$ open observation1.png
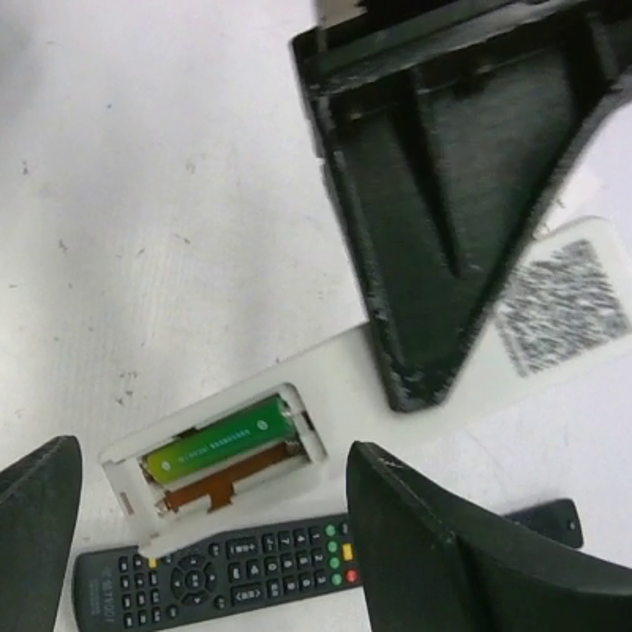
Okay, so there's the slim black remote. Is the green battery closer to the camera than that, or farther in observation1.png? closer
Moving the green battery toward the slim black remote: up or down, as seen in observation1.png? down
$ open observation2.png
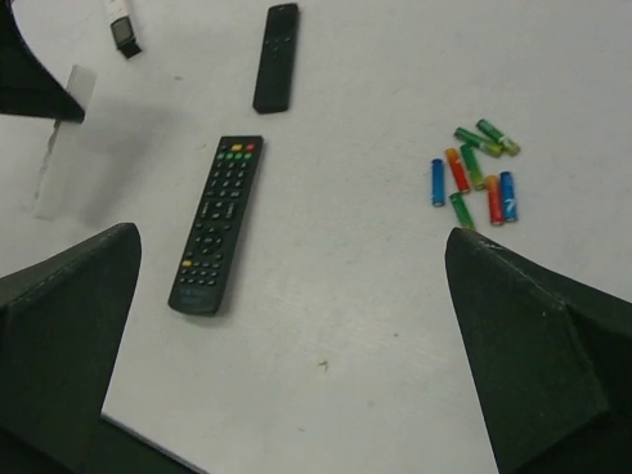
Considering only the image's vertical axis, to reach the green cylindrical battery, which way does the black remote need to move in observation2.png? up
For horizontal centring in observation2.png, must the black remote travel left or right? right
